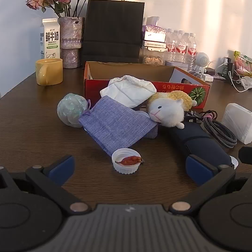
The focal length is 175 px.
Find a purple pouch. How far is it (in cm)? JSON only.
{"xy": [118, 123], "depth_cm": 28.4}
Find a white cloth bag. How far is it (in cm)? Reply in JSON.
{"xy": [129, 90], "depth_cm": 35.5}
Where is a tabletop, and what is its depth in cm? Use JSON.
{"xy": [15, 125], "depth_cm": 30.5}
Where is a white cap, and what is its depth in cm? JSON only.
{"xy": [126, 169], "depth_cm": 23.3}
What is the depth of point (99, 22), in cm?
68.3
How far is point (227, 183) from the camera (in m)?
0.07
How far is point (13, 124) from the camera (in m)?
0.31
